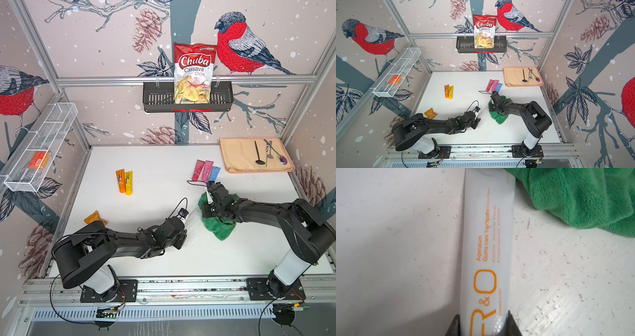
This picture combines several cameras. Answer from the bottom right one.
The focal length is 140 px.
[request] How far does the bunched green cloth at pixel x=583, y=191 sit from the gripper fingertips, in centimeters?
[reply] About 12.0 cm straight-line.
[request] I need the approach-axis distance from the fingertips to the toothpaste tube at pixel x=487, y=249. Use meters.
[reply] About 0.028 m.
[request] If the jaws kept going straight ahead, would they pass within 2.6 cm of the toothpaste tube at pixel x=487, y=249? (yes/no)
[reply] no
